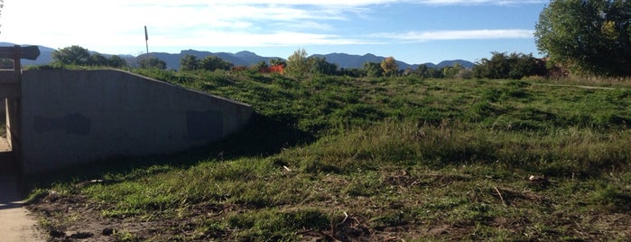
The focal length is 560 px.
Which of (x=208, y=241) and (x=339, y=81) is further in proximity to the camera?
(x=339, y=81)

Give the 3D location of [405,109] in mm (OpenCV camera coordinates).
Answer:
(2132, -266, 13164)

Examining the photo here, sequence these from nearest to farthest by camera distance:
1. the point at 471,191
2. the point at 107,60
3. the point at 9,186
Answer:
the point at 471,191 < the point at 9,186 < the point at 107,60

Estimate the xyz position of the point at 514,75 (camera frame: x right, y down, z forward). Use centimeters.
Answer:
(1230, -282, 3453)

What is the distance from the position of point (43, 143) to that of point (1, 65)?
13995mm

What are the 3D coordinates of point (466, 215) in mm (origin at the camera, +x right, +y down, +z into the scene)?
(1583, 990, 5852)

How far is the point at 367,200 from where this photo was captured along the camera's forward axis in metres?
6.56

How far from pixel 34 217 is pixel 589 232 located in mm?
6625

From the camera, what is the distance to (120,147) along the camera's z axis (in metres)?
12.1

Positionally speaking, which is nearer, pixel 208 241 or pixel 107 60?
pixel 208 241

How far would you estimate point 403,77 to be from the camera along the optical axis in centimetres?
1991

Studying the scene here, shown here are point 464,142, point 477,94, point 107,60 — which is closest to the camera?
point 464,142

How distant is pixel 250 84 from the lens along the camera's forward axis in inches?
624

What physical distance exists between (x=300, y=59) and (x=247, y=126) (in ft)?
142

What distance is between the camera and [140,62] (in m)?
34.5

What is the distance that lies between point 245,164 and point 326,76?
30.0ft

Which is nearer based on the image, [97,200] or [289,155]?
[97,200]

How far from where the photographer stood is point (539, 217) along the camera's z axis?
18.8ft

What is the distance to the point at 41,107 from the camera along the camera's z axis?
11609mm

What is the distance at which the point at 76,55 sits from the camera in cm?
3728

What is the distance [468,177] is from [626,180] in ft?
6.38

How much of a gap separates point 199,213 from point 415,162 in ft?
11.6

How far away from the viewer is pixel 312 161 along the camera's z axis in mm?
8625
